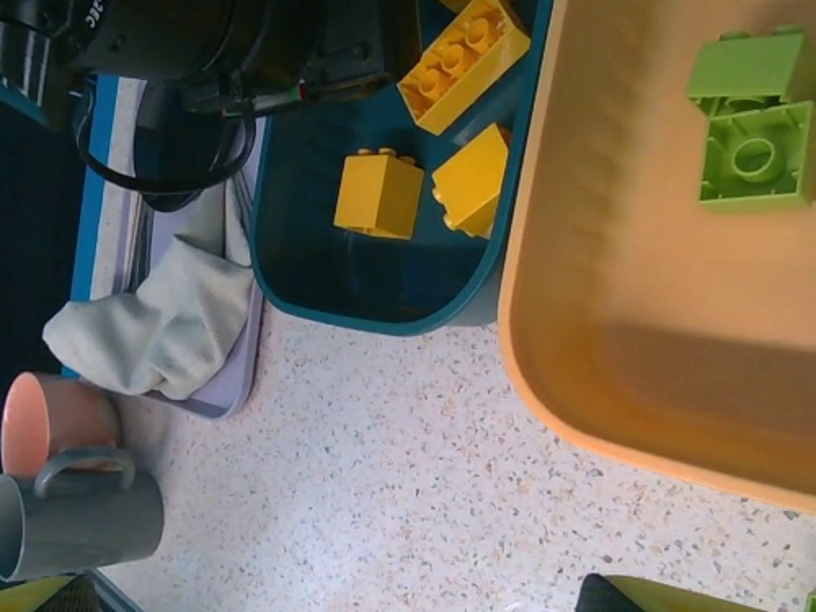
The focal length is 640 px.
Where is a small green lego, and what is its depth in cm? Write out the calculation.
Position in the image: (761, 164)
Endpoints: (759, 111), (764, 212)
Span in pixels = sqrt((764 - 759)**2 + (212 - 111)**2) = 101 px
True span ~ 3.4 cm
Depth = focal length * true span / span in pixels = 640 * 3.4 / 101 = 21.5 cm
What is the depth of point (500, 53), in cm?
29.9
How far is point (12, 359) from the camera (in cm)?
69.9
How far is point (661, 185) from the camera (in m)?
0.260
